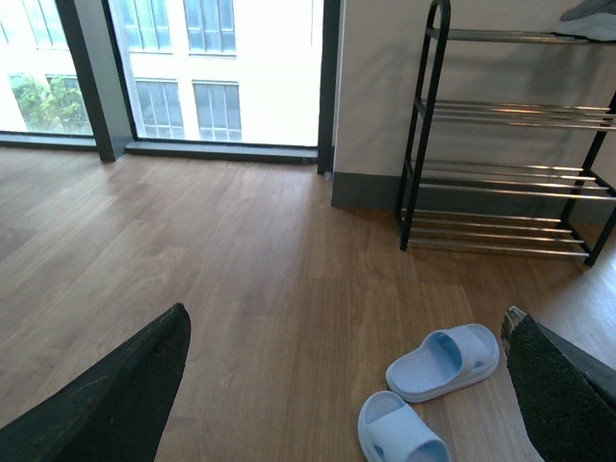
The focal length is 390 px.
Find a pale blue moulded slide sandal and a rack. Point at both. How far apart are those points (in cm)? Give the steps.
Pale blue moulded slide sandal: at (454, 358), depth ≈ 68.4 cm
Rack: at (501, 233), depth ≈ 109.0 cm
Offset in the image plane ≈ 36.9 cm
Depth offset = 109.0 - 68.4 = 40.6 cm
Straight-line distance = √(offset in the image plane² + depth offset²) = √(36.9² + 40.6²) = 54.9 cm
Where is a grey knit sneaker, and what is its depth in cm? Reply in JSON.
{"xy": [591, 19], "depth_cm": 79.0}
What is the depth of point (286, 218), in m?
1.144
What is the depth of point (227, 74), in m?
1.559
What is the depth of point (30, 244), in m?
1.006
